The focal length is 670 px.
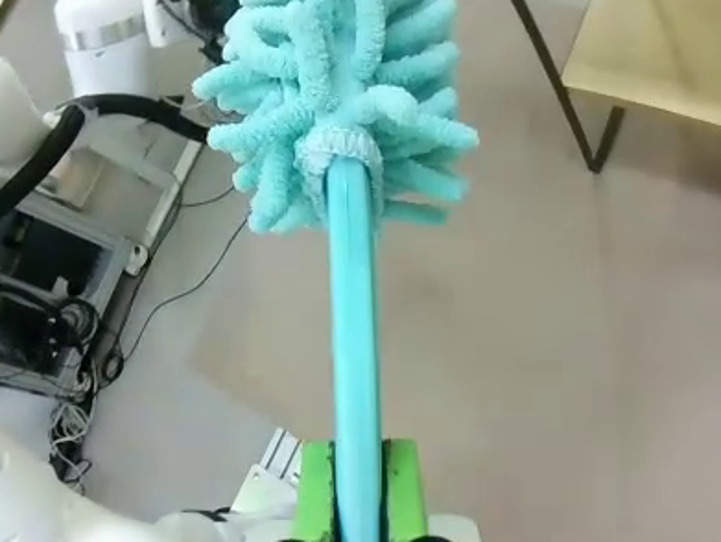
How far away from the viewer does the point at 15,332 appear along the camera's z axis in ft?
6.61

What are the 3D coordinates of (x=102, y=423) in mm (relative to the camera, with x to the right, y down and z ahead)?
(-877, 519, 2112)

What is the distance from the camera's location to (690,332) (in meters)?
0.57

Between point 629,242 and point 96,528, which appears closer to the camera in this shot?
point 96,528

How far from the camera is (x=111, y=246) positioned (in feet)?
6.95

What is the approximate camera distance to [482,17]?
78.5 centimetres

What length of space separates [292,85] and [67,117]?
519 mm

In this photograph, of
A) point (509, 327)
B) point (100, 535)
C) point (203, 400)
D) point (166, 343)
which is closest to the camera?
point (100, 535)

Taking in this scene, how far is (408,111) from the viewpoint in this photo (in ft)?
0.48

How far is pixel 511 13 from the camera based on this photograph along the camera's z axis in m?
0.76

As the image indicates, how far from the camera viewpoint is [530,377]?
63.3cm

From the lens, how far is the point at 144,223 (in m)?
2.25

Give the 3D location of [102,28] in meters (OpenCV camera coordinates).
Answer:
(-0.268, -0.257, 0.632)

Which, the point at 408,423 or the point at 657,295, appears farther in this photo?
the point at 408,423

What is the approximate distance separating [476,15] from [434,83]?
0.70 metres

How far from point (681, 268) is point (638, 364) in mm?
101

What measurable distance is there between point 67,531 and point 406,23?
54.0 cm

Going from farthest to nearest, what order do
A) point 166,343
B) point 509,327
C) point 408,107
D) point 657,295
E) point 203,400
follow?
1. point 166,343
2. point 203,400
3. point 509,327
4. point 657,295
5. point 408,107

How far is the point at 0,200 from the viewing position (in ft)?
1.75

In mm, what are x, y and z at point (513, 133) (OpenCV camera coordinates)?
(171, -153, 720)

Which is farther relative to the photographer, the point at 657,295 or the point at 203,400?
the point at 203,400

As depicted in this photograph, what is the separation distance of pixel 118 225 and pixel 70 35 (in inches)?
70.20

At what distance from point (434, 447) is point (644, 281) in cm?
26.7
